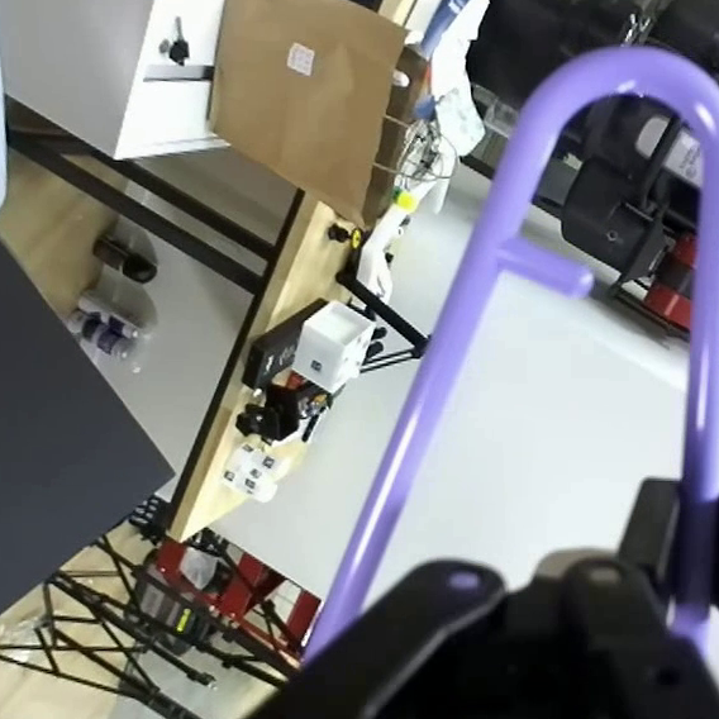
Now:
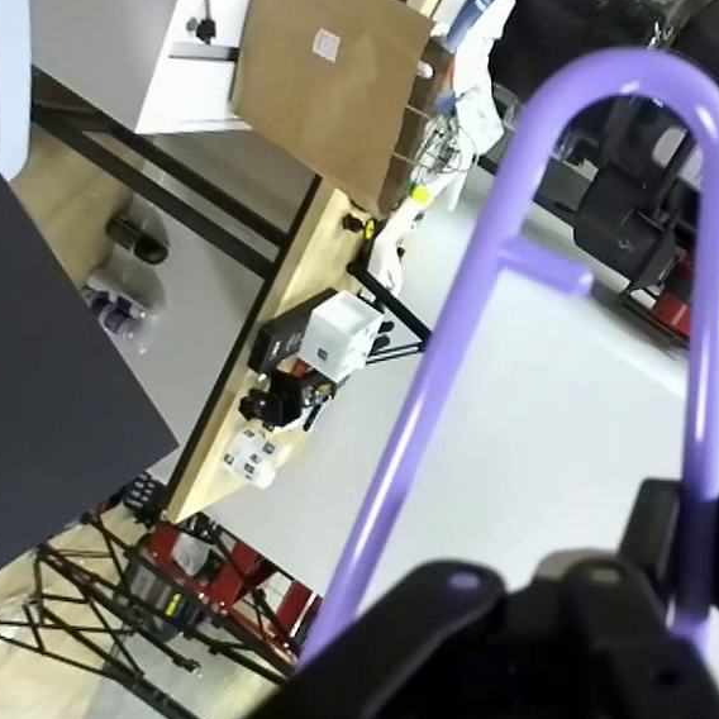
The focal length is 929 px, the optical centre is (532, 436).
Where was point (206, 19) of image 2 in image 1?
[179, 40]
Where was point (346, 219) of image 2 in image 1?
[331, 230]
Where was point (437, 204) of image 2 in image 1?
[422, 208]
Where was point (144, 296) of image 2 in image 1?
[136, 316]
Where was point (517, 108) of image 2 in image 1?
[498, 108]
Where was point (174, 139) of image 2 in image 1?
[154, 160]
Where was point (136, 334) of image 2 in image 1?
[129, 354]
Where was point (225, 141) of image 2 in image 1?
[206, 160]
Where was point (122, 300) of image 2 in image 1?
[114, 320]
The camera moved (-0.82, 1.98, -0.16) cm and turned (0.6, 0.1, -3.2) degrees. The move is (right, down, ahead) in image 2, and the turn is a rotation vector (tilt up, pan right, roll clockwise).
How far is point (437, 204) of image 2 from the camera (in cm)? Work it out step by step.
Same point in image 1: (422, 208)
Lens distortion: small
With the camera's turn undone = (422, 208) rotated by (-0.6, -0.1, 3.2) degrees = (433, 212)
Shift in y = 212 - 204 = 8 px, too small to triangulate
Depth by eye ≈ 229.3 cm
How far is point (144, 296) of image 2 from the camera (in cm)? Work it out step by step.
Same point in image 1: (136, 316)
Lens distortion: small
With the camera's turn undone = (136, 316) rotated by (-0.6, -0.1, 3.2) degrees = (142, 304)
Shift in y = 304 - 296 = 8 px, too small to triangulate
Depth by eye ≈ 239.6 cm
